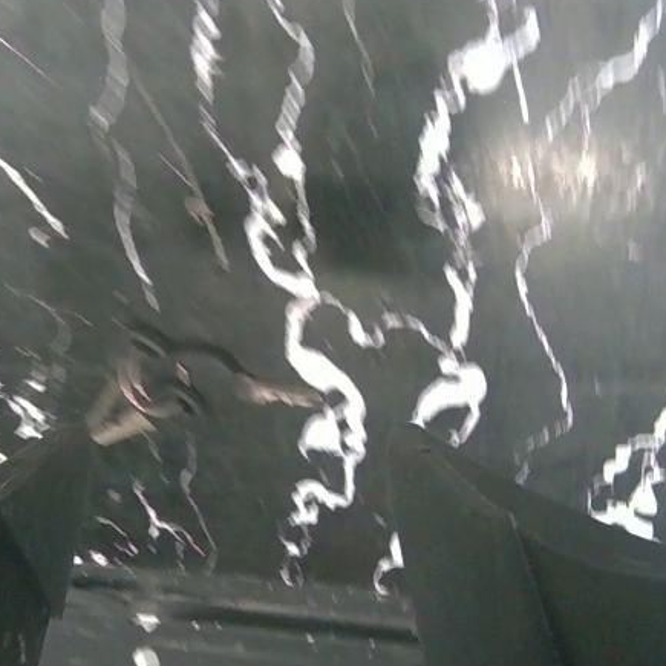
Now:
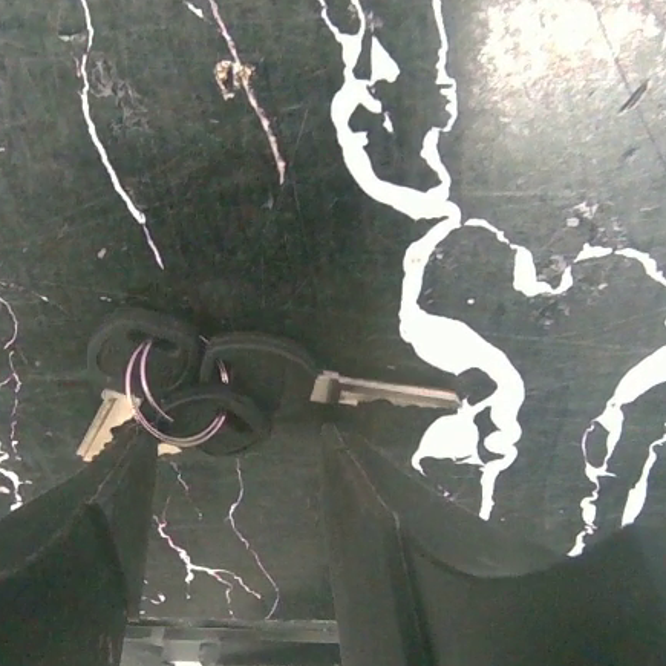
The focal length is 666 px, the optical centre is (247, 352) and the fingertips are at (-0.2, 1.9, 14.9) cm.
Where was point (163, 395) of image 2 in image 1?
[146, 386]
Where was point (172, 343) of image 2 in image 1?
[155, 352]
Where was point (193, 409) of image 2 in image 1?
[163, 397]
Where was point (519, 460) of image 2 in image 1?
[367, 454]
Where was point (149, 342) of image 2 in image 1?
[140, 351]
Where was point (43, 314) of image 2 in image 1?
[82, 329]
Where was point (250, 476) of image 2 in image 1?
[198, 452]
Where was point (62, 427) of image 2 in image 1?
[80, 407]
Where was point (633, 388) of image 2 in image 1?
[427, 409]
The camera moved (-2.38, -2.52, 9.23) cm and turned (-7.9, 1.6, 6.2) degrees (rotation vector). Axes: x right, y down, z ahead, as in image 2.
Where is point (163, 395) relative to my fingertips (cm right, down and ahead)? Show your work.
In image 1: (146, 386)
Lens distortion: small
Without the rotation = (146, 386) rotated by (7.9, -1.6, -6.2) degrees = (126, 306)
Disparity in y = 306 - 395 = -89 px
Pixels from centre = 306 - 352 = -46 px
Depth = (focal length * move down - pixels from centre * move ahead) / disparity = (666 * (-2.52) - (-46) * 9.23) / (-89) = (-1678.32 - (-424.58)) / (-89) = -1253.74 / (-89) = 14.1 cm
Right of the camera = (x - centre x) * depth / focal length = (163 - 247) * 14.1 / 666 = -1.8 cm
Down from the camera = (y - centre y) * depth / focal length = (395 - 352) * 14.1 / 666 = 0.9 cm
From the fingertips = (right, down, depth) - fingertips = (-1.8, 0.9, 14.1) - (-0.2, 1.9, 14.9) = (-1.6, -1.0, -0.8) cm
Between the fingers? maybe
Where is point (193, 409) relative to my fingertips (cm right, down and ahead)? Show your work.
In image 1: (163, 397)
Lens distortion: small
Without the rotation = (163, 397) rotated by (7.9, -1.6, -6.2) degrees = (145, 315)
Disparity in y = 315 - 409 = -94 px
Pixels from centre = 315 - 352 = -37 px
Depth = (focal length * move down - pixels from centre * move ahead) / disparity = (666 * (-2.52) - (-37) * 9.23) / (-94) = (-1678.32 - (-341.51)) / (-94) = -1336.81 / (-94) = 14.2 cm
Right of the camera = (x - centre x) * depth / focal length = (193 - 247) * 14.2 / 666 = -1.2 cm
Down from the camera = (y - centre y) * depth / focal length = (409 - 352) * 14.2 / 666 = 1.2 cm
From the fingertips = (right, down, depth) - fingertips = (-1.2, 1.2, 14.2) - (-0.2, 1.9, 14.9) = (-1.0, -0.7, -0.7) cm
Between the fingers? yes
